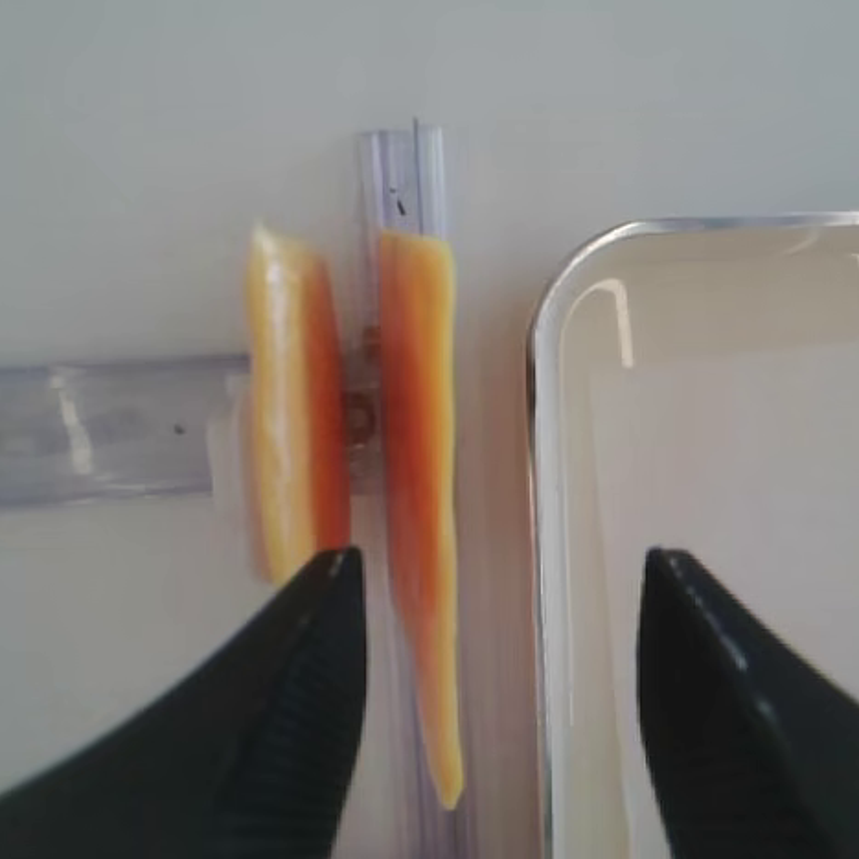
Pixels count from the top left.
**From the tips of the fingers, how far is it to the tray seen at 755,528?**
The distance from the fingertips to the tray seen at 755,528 is 5.5 inches.

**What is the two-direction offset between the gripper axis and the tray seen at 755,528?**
The alignment correction needed for the tray seen at 755,528 in the tool frame is 2.7 inches to the right and 2.2 inches down.

